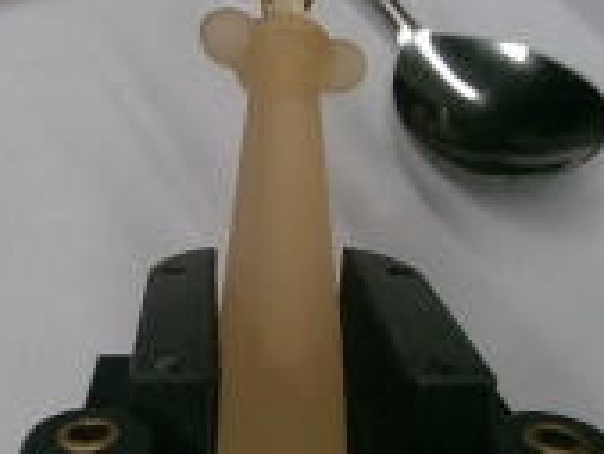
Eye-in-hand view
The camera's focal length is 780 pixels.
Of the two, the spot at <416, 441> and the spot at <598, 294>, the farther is the spot at <598, 294>.
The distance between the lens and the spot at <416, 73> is 6.8 inches.
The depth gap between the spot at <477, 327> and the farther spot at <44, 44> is 1.2 inches.
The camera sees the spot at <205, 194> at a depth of 6.4 inches.
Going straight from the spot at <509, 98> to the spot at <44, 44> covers 4.2 inches.
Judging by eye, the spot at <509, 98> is 6.3 inches from the camera.
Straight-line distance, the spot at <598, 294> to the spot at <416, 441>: 3.8 inches.
